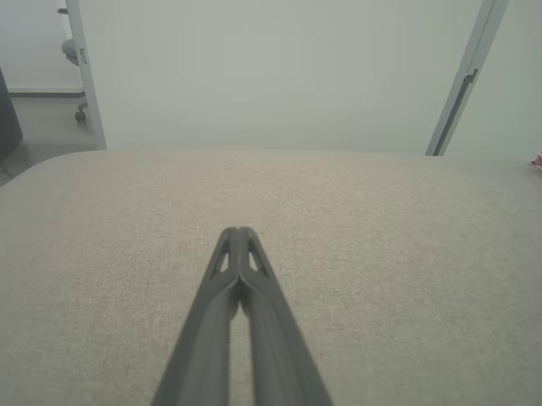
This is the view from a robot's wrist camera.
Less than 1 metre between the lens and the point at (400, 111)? yes
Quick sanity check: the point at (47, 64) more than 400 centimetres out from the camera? no
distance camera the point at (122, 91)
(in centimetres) The camera is 70.0 centimetres from the point at (122, 91).
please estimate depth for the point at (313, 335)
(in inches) The depth is 7.8 inches.
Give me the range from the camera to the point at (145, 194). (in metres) The depth is 0.325 metres.
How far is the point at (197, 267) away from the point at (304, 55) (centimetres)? Approximately 65.7 centimetres.
